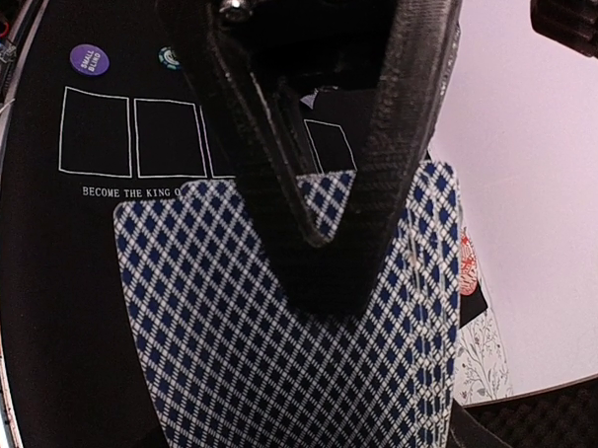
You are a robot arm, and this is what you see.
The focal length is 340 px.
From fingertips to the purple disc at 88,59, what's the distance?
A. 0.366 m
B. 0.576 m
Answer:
A
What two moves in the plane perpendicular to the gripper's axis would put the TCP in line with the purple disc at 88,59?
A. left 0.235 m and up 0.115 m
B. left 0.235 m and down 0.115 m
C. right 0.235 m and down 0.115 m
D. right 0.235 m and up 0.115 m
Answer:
A
